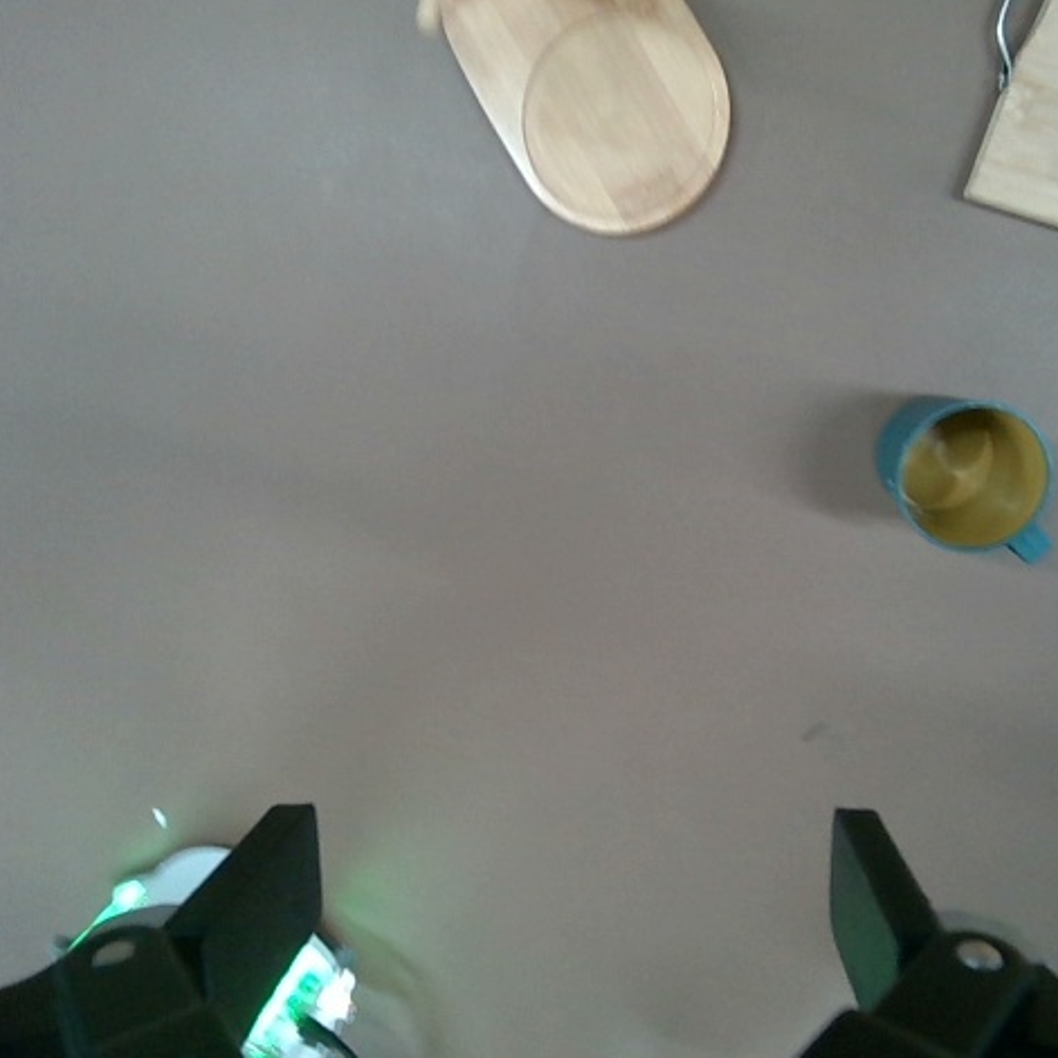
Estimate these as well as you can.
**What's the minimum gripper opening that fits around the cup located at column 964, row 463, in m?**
0.096 meters.

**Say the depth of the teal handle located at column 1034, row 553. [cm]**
55.2 centimeters.

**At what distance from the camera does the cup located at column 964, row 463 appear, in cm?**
55.6 centimeters.

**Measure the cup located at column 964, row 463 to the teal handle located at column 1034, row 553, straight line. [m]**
0.072 meters.

